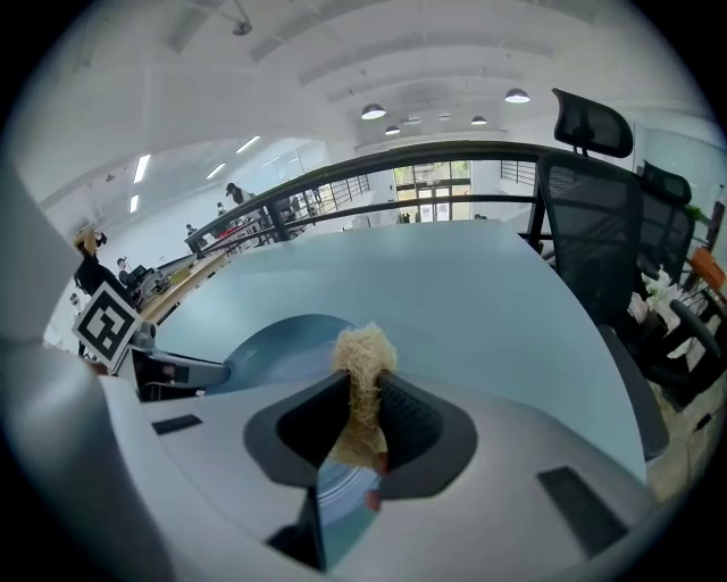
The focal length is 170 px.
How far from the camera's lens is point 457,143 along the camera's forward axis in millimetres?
497

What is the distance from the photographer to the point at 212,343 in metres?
0.29

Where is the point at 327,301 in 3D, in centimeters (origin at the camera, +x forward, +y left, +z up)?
(32.3, 6.9, -3.6)

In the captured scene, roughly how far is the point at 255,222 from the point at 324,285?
2.81 metres

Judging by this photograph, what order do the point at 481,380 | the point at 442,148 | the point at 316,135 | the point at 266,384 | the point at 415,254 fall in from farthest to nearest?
the point at 316,135 → the point at 442,148 → the point at 415,254 → the point at 266,384 → the point at 481,380

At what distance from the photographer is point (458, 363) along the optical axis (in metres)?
0.17

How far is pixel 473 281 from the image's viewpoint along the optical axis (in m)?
0.27

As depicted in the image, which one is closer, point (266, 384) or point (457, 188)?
point (266, 384)

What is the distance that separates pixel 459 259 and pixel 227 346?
1.678 ft

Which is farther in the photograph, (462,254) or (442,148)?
(442,148)

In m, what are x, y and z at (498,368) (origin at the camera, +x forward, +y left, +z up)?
(0.149, -0.151, -0.097)

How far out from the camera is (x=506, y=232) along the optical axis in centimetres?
39.2

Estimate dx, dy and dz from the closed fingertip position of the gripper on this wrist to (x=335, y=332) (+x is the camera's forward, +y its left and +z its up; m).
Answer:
(0.120, 0.031, -0.015)

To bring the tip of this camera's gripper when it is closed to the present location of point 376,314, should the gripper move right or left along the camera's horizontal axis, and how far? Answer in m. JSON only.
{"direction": "right", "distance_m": 0.028}

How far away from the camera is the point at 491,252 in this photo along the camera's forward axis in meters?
0.33

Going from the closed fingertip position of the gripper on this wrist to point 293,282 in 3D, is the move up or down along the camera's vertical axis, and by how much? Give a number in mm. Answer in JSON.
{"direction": "up", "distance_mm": 54}

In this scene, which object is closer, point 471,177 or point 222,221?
point 222,221

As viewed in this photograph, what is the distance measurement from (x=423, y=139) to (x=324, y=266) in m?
6.89

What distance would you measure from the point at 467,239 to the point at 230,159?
6.48 metres

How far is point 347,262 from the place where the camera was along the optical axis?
1.451 ft

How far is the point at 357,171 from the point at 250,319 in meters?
0.72

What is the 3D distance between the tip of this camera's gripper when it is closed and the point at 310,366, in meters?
0.12

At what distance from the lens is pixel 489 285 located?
0.836ft

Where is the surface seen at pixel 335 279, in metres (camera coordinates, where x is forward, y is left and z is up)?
(0.385, 0.063, 0.009)

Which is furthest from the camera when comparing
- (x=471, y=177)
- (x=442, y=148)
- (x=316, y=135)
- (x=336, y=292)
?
(x=471, y=177)

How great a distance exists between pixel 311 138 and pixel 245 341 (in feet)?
16.64

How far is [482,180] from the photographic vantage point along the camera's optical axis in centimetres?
469.7
